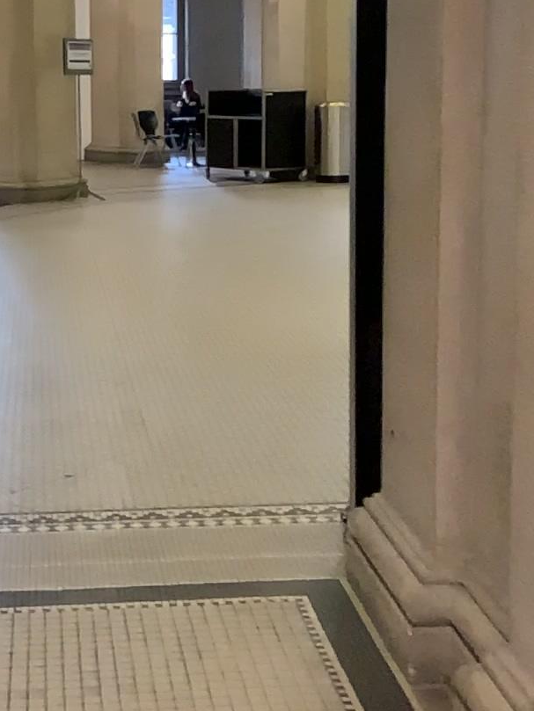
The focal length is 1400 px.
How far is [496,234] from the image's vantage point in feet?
10.9

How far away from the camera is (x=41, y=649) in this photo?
3.72 meters

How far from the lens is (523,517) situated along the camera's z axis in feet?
9.51

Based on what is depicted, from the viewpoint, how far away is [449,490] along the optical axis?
145 inches

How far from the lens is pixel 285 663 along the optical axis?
3681 millimetres

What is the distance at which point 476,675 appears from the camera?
3.06 meters

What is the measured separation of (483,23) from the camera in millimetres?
3345

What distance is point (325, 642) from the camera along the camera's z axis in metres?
3.82
